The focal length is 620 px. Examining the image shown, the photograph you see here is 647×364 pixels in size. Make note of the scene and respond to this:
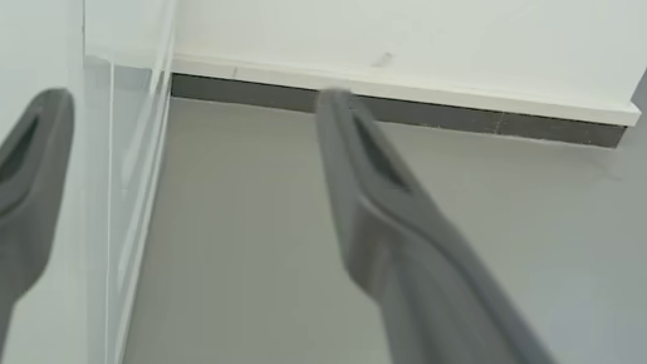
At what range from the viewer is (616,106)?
1010 millimetres

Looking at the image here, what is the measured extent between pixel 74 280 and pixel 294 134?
2.127 ft

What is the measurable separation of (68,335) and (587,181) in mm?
838

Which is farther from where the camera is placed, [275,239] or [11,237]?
[275,239]

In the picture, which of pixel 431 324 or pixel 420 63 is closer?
pixel 431 324

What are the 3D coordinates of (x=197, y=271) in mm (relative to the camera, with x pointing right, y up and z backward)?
(-143, -102, -720)

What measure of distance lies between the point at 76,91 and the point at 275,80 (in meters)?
0.72

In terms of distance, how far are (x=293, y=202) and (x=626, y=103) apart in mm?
532

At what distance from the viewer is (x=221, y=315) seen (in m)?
0.68

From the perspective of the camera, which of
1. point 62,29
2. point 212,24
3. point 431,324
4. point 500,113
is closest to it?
point 431,324

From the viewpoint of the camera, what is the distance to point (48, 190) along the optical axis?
89mm

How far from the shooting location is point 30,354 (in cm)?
34.9

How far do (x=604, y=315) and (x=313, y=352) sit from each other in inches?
13.60

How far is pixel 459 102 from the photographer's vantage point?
0.98 meters

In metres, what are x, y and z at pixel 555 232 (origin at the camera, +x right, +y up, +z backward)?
(0.291, -0.059, -0.898)

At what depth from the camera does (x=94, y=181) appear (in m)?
0.29

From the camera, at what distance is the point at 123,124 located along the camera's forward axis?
1.188 ft

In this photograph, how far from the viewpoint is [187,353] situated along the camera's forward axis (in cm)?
64.3

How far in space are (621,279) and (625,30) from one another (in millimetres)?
341

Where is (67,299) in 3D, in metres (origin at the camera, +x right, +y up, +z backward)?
(-0.132, -0.063, -0.318)

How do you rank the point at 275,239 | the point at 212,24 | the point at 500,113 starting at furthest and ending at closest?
the point at 500,113 > the point at 212,24 > the point at 275,239

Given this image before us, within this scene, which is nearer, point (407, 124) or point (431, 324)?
point (431, 324)

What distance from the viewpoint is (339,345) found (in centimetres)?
69.1
